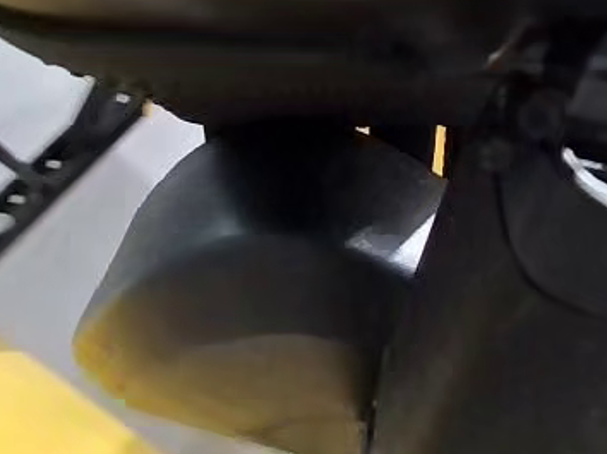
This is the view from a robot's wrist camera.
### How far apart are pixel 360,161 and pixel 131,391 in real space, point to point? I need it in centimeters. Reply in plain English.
approx 6.6 cm

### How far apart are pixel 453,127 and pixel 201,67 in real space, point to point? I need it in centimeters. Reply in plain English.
approx 3.7 cm

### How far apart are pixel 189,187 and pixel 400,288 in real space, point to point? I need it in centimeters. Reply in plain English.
approx 4.2 cm

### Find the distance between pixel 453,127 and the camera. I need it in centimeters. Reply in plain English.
The camera is 7.6 cm from pixel 453,127.

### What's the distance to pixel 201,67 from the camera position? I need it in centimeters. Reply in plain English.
6.7 cm, roughly.

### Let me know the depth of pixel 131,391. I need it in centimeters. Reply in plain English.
Around 11.1 cm.

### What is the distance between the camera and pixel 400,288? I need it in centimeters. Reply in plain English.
I'd estimate 8.5 cm.

